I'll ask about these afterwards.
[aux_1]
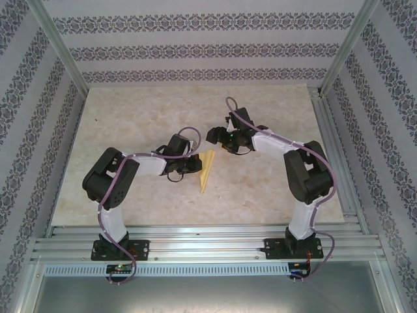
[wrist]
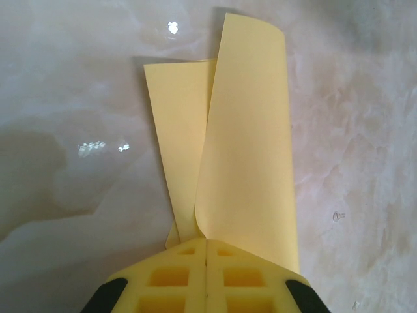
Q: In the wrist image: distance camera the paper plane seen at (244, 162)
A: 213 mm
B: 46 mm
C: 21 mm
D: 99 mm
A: D
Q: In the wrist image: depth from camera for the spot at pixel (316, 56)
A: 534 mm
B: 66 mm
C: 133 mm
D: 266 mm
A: C
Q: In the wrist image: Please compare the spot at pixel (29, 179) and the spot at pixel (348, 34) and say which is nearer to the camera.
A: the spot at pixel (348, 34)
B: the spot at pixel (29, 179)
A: B
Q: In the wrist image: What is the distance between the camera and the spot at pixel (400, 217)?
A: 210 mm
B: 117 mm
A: A
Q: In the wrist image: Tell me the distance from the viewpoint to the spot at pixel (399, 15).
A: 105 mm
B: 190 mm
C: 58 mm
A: B
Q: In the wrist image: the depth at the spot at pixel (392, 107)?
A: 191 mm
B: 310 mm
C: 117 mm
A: A
